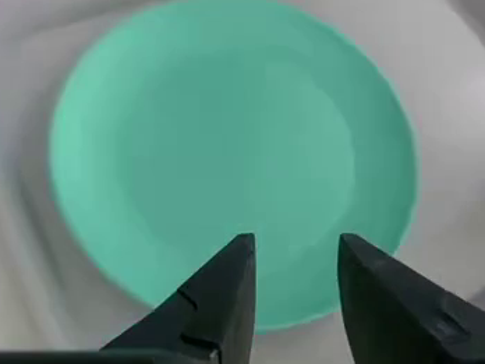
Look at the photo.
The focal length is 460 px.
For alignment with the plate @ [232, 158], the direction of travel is left.
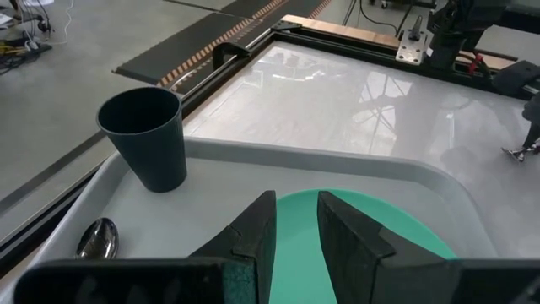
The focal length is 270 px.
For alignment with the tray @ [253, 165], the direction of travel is left.
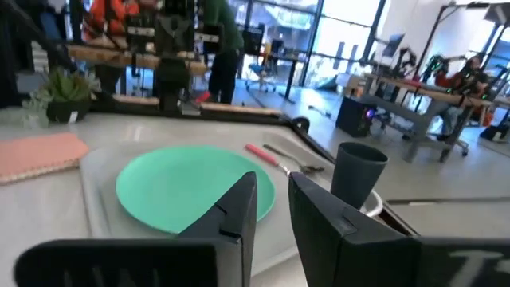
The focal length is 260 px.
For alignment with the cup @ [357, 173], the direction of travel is right.
